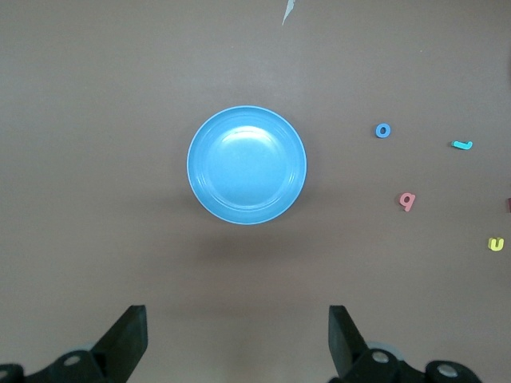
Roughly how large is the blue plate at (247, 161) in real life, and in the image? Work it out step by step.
Actual size ≈ 19.6 cm
Edge pixels: (204, 207), (288, 123)
Size in the image = √((288 − 204)² + (207 − 123)²) = 119 px
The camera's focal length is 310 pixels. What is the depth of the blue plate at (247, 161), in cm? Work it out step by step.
Depth = focal length × actual size ÷ size in the image = 310 × 19.6 ÷ 119 = 51.1 cm
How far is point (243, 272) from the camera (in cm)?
57.1
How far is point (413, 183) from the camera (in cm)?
54.8
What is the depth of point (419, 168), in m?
0.543
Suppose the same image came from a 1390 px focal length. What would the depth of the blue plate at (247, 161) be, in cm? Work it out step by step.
Depth = focal length × actual size ÷ size in the image = 1390 × 19.6 ÷ 119 = 228.9 cm
